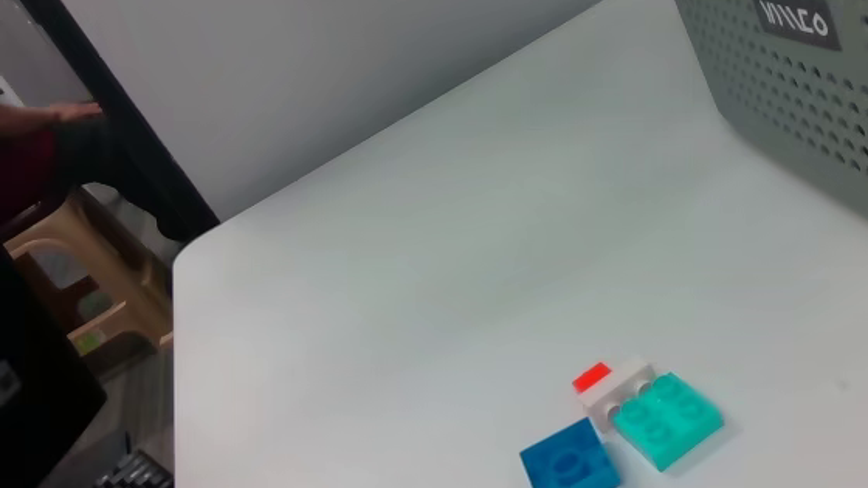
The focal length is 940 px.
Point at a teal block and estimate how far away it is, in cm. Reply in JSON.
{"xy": [667, 420], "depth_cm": 35.9}
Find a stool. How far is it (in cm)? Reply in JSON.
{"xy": [70, 222], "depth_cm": 229.9}
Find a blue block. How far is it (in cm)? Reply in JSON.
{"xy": [569, 470], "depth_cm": 35.9}
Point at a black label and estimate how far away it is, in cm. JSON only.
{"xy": [797, 17], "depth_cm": 36.3}
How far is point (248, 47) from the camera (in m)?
0.753
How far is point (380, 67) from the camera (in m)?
0.788
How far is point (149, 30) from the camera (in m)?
0.729
